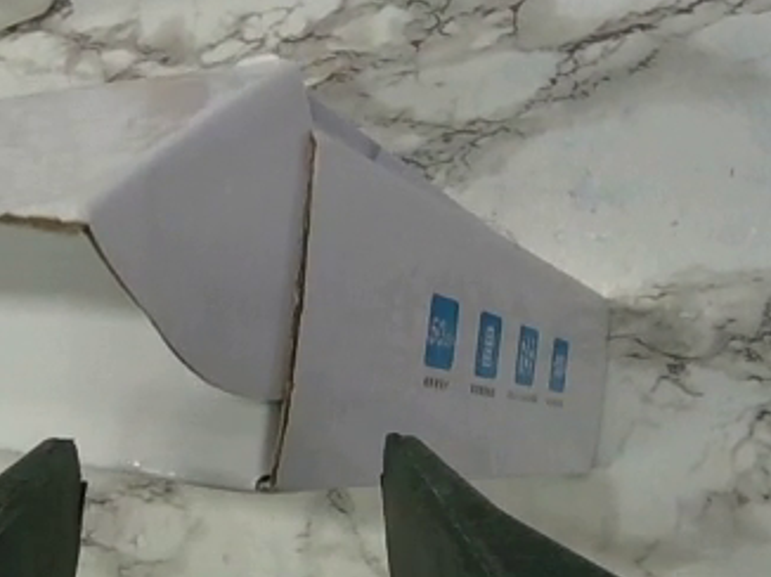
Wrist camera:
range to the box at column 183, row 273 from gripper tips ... 4 cm
